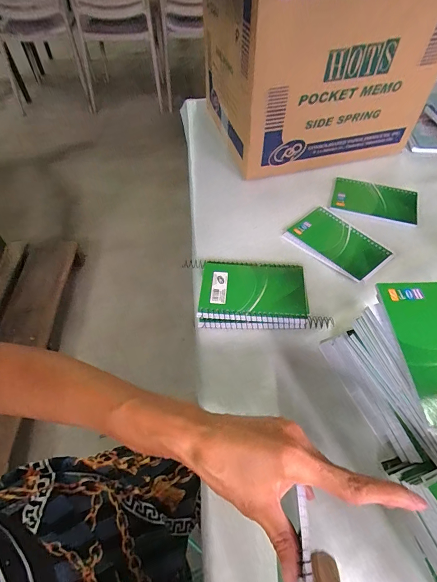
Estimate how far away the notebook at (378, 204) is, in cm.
53.1
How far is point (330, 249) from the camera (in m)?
0.477
